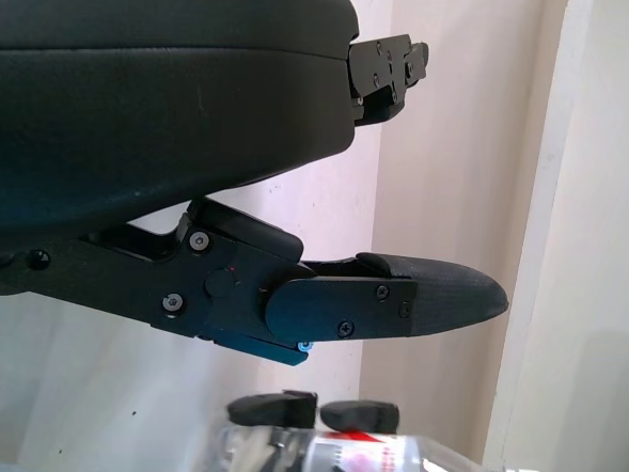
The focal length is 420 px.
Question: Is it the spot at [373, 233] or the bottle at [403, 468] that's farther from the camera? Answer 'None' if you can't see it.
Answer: The spot at [373, 233].

